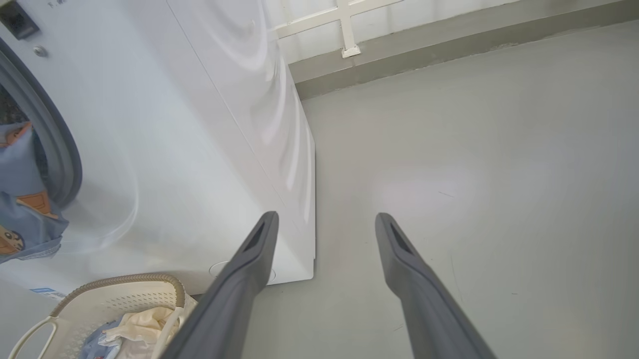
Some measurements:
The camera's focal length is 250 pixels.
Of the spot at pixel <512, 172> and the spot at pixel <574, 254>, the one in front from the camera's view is the spot at pixel <574, 254>.
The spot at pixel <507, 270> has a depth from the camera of 36 centimetres.
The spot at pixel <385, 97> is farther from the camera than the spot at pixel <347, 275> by 39 centimetres.
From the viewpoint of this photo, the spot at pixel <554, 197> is 42 centimetres away.
